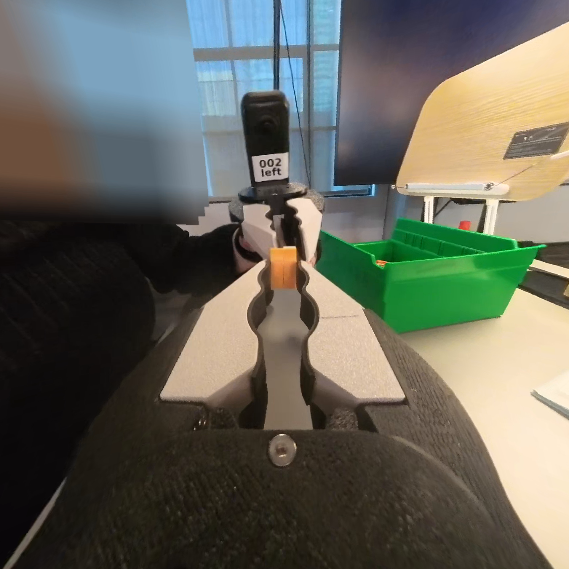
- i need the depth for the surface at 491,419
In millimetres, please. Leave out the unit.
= 196
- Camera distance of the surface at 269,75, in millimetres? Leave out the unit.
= 2372
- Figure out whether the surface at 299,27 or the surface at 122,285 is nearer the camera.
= surface at 122,285
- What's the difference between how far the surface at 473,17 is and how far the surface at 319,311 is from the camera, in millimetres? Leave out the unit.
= 1032
